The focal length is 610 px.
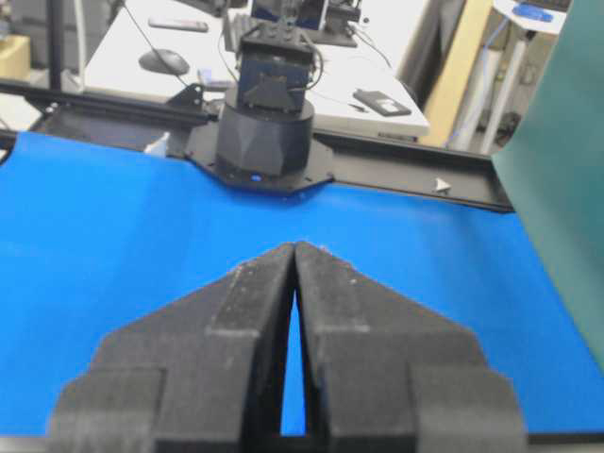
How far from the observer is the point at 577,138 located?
0.55 m

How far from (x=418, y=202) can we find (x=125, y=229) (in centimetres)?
34.0

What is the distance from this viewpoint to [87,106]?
0.87 metres

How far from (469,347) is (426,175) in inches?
29.96

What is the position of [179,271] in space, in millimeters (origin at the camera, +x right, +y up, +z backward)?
(-106, -32, -550)

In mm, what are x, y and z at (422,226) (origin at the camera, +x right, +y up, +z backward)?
(138, 9, -684)

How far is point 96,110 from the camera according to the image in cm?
87.3

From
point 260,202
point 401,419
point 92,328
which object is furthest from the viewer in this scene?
point 260,202

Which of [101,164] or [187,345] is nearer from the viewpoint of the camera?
[187,345]

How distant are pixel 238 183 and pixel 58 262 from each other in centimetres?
21.5

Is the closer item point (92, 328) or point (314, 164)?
point (92, 328)

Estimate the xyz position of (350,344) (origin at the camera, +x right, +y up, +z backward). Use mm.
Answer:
(8, -16, -90)

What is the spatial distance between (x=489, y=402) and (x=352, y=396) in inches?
0.69

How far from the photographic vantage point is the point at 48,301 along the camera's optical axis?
19.63 inches

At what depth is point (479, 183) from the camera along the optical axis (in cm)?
81.2

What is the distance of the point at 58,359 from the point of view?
446mm

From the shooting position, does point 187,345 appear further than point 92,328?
No

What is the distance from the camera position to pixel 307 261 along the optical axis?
13.6 cm

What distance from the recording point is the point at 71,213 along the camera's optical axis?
0.62 m

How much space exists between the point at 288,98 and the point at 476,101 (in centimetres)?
185.1

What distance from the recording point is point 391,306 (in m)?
0.11

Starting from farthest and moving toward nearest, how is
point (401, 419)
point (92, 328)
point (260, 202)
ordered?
point (260, 202) > point (92, 328) > point (401, 419)

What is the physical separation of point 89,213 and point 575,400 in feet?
1.56
